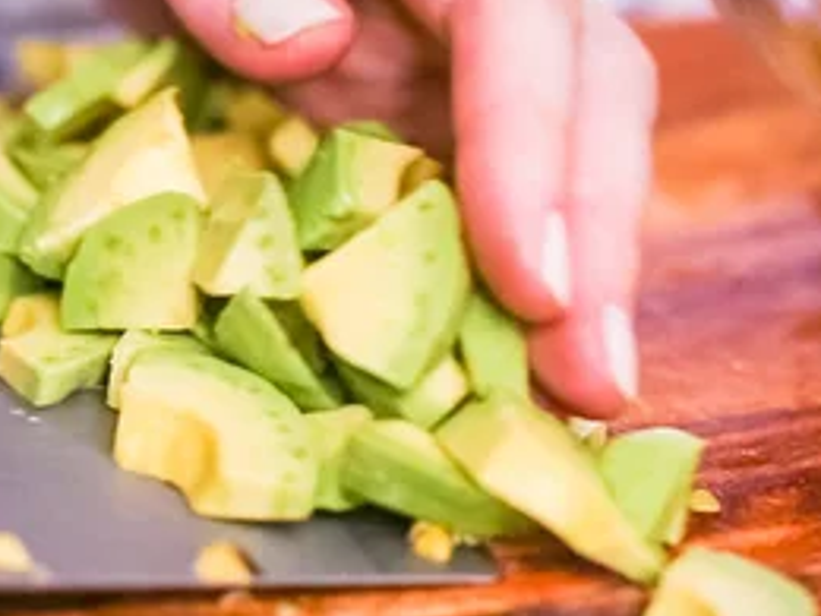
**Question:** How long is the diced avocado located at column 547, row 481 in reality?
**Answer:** about 32 millimeters

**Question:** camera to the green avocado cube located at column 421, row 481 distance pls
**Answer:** about 375 millimeters

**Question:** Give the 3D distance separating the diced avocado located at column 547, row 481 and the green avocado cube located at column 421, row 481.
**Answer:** about 16 millimeters

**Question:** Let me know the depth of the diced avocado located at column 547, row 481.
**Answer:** about 372 millimeters

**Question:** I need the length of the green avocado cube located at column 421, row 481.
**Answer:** about 25 millimeters

